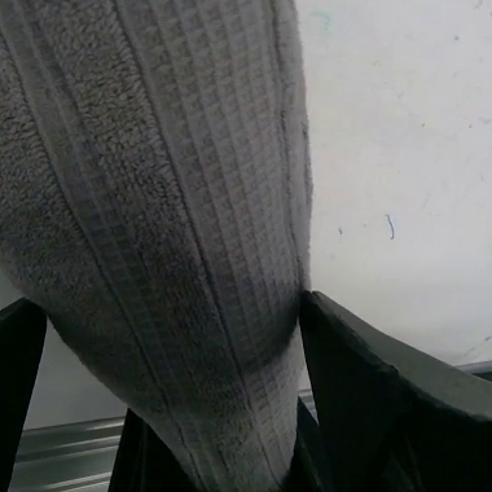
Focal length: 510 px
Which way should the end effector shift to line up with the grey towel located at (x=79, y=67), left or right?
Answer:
left
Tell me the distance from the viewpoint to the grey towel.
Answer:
about 8.8 centimetres
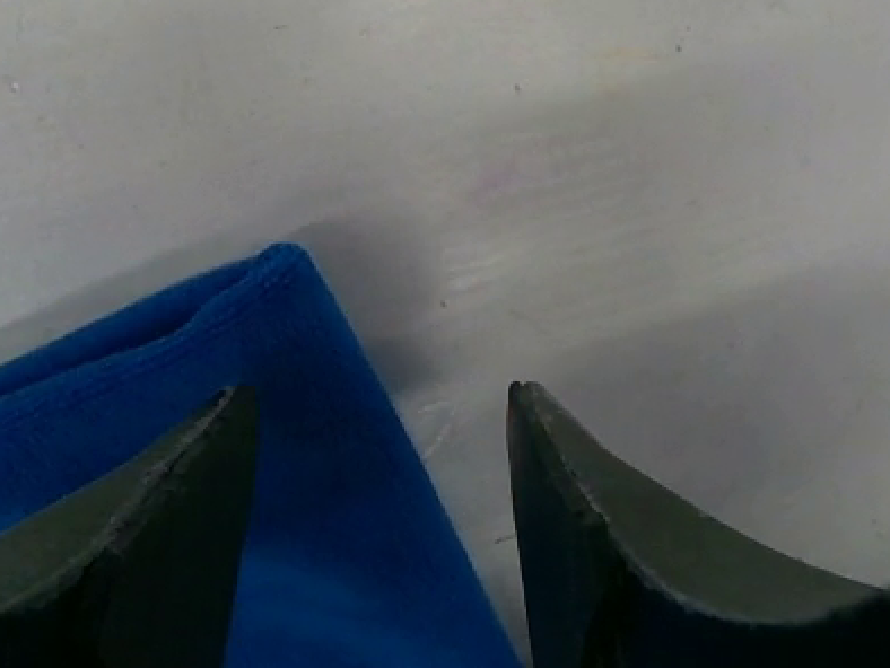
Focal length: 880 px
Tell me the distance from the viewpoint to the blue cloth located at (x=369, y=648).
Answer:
about 19.1 centimetres
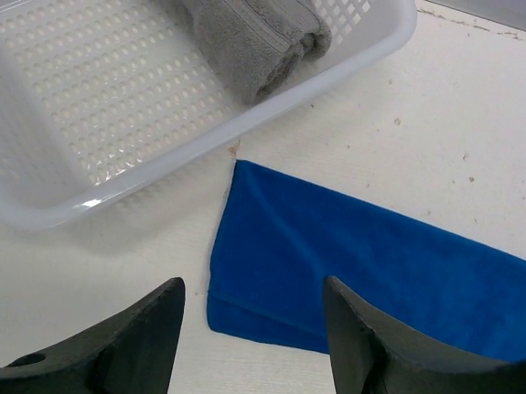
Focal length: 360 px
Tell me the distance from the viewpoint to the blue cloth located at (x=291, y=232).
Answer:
about 35.0 centimetres
